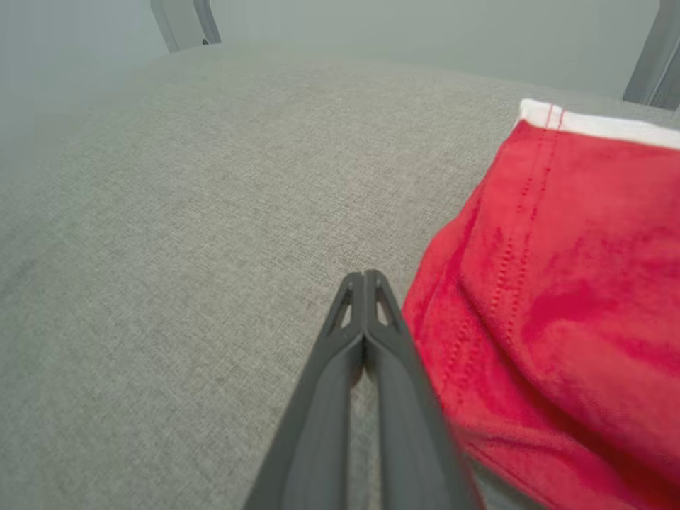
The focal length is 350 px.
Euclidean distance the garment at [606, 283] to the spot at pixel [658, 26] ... 55.8 cm
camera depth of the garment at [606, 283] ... 9.8 cm
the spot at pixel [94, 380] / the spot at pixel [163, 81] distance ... 35.2 cm
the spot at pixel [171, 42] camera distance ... 91.0 cm
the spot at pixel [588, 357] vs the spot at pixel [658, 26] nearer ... the spot at pixel [588, 357]
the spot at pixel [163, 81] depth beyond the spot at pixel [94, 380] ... 23.3 cm
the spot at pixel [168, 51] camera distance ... 90.7 cm
